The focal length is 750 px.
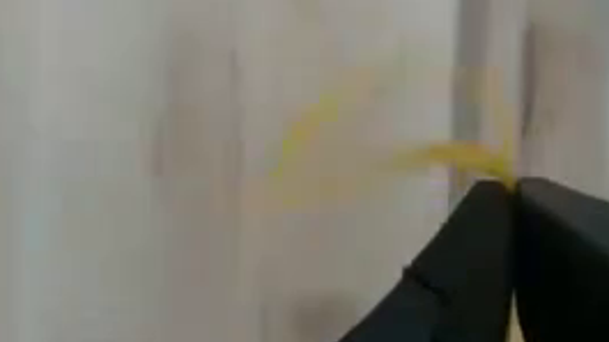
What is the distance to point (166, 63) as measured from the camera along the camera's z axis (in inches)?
6.50

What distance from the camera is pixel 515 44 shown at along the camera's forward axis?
0.544 feet

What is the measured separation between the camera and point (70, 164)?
0.544 feet

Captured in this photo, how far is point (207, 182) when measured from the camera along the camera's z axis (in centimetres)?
16.6

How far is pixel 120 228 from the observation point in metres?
0.167

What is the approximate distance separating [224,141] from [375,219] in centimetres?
3.7

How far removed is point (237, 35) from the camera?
0.165 meters

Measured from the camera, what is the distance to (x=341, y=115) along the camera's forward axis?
6.54 inches

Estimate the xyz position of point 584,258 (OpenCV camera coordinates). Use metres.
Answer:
(0.029, 0.009, 0.075)

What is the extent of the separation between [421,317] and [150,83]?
0.371ft

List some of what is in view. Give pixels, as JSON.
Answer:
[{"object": "yellow rubber band", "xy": [364, 150]}]

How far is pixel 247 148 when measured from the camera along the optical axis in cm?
16.6

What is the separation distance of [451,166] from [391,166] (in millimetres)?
14

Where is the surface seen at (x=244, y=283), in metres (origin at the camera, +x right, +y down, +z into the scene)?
(-0.012, 0.024, 0.167)

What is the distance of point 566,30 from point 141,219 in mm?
103
